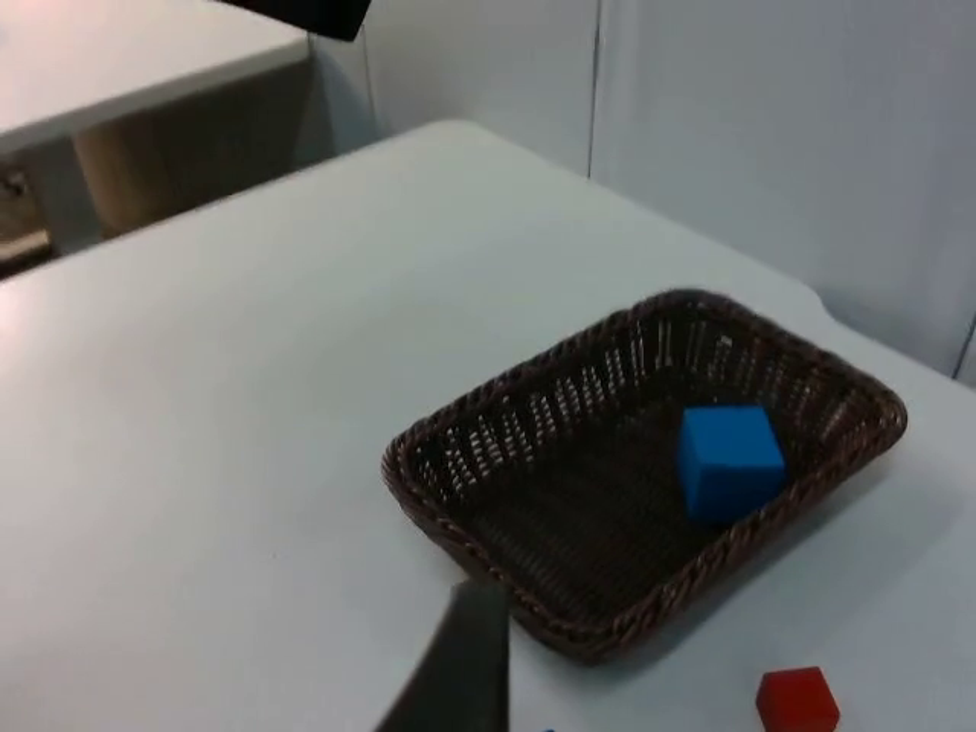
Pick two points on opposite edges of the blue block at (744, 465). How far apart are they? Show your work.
Physical size ≈ 6.9 cm
Edge pixels: (677, 465), (786, 465)
Size in pixels = 786 - 677 = 109 px
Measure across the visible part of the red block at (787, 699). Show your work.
Physical size ≈ 3.8 cm
Edge pixels: (757, 699), (834, 699)
Size in pixels = 834 - 757 = 77 px
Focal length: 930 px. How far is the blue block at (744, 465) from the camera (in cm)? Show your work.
Distance from the camera = focal length × physical size / size in pixels = 930 × 6.9 / 109 = 58.9 cm
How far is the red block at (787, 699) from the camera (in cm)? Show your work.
Distance from the camera = focal length × physical size / size in pixels = 930 × 3.8 / 77 = 45.9 cm
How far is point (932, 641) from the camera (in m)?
0.527
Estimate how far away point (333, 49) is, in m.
1.211
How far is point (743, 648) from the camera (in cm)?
52.3
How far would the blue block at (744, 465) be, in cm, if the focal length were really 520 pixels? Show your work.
Distance from the camera = focal length × physical size / size in pixels = 520 × 6.9 / 109 = 32.9 cm
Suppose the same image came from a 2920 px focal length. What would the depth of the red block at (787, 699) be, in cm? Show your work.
Distance from the camera = focal length × physical size / size in pixels = 2920 × 3.8 / 77 = 144.1 cm
